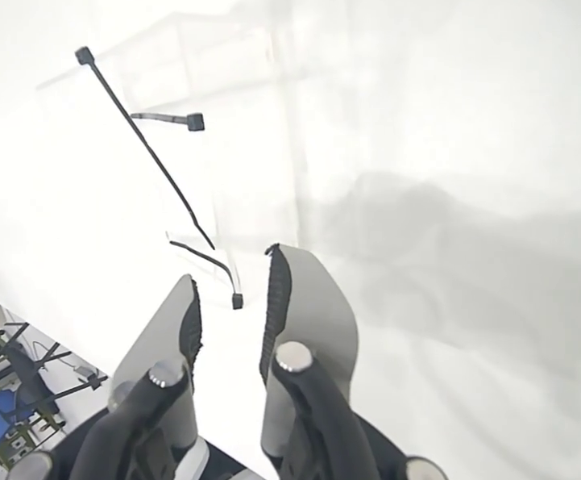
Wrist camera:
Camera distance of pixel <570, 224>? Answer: roughly 11.1 cm
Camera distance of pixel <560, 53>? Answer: roughly 10.1 cm
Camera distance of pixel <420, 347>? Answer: roughly 14.8 cm
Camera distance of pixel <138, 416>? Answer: roughly 7.1 cm
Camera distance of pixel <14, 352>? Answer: roughly 235.8 cm
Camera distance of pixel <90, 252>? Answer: roughly 26.7 cm
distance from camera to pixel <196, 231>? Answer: roughly 19.2 cm
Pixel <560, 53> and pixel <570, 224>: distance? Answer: roughly 4.2 cm
